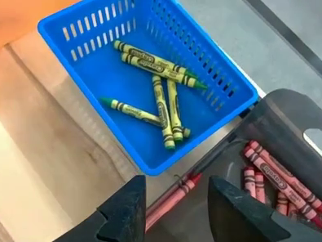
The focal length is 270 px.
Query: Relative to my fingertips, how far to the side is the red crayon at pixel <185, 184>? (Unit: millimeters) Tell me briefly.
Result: Estimate: 13 mm right.
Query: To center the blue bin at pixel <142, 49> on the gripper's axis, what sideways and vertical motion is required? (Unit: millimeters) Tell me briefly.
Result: Move 26 mm left and 52 mm up.
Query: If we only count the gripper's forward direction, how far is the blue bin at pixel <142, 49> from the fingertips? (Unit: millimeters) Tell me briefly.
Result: 192 mm.
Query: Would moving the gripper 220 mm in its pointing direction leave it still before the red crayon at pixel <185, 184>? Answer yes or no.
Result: No
